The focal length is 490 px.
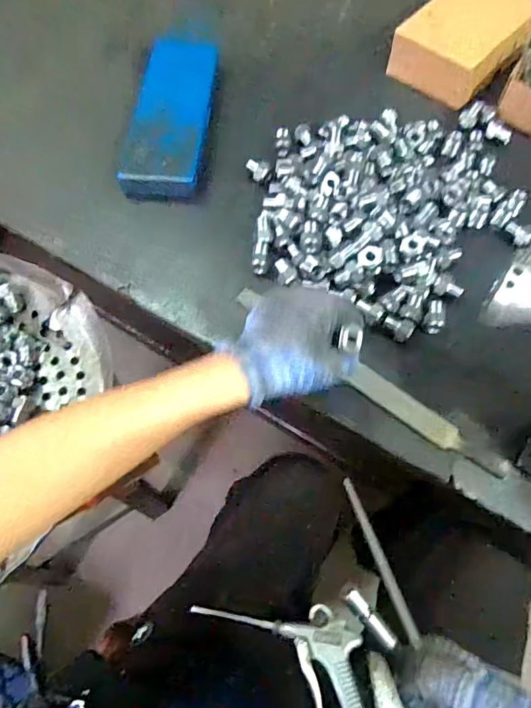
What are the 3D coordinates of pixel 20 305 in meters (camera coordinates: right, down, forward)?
(-0.280, -0.056, 0.562)

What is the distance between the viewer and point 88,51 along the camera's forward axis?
69.0 centimetres

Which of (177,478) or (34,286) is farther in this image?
(177,478)

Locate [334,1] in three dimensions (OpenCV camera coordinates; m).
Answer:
(0.105, -0.534, 0.744)

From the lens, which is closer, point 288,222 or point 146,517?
point 288,222

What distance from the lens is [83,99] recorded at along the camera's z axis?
2.205 ft

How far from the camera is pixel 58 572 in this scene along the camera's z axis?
33.39 inches

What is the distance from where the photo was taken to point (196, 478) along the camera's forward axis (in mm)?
1031

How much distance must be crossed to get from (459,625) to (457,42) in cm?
81.1

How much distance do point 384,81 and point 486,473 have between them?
0.528 meters

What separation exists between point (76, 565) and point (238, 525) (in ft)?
1.499

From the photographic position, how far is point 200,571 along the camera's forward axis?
0.547 meters

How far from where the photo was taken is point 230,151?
0.609m

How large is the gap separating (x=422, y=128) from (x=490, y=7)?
208 mm

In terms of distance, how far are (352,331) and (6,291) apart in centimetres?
40.0

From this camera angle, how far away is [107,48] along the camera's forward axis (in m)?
0.687

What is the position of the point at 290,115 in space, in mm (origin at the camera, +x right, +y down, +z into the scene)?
(33, -315, 647)

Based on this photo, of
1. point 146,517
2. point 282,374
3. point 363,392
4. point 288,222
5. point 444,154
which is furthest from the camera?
point 146,517

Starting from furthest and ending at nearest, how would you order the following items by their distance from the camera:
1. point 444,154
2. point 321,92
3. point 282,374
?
point 321,92
point 444,154
point 282,374

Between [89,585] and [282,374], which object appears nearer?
[282,374]

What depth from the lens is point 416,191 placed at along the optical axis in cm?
52.8

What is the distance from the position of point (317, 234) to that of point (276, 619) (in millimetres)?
404

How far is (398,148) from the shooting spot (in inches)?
23.33
